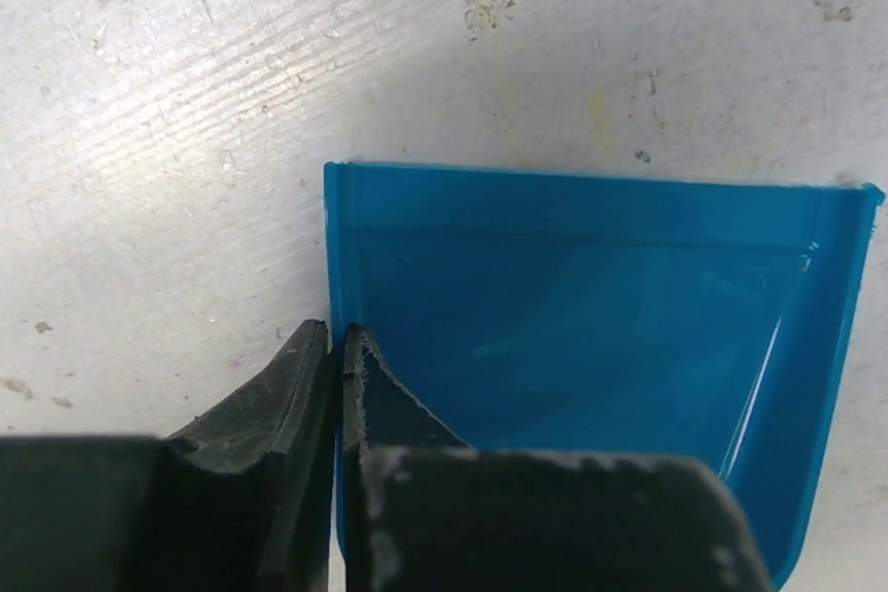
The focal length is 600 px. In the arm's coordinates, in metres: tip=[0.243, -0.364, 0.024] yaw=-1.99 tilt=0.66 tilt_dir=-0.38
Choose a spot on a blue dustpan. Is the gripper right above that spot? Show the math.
Blue dustpan: pixel (602, 314)
Where the gripper would land: (341, 322)
Offset right in the picture: about 0.067 m
Offset up in the picture: about 0.004 m
Picture right, in the arm's axes = (cos(yaw), sin(yaw)) = (cos(-1.99), sin(-1.99)) = (-0.407, -0.913)
Picture up, in the arm's axes = (-sin(yaw), cos(yaw)) = (0.913, -0.407)
Move = offset right * picture right + offset up * picture up = 0.067 * (-0.407, -0.913) + 0.004 * (0.913, -0.407) = (-0.024, -0.063) m
Goal = tip + move = (0.243, -0.364) + (-0.024, -0.063) = (0.219, -0.427) m
Distance to move = sqrt((-0.024)^2 + (-0.063)^2) = 0.067 m
Lined up (within 0.02 m)? 0.067 >= 0.02, so no
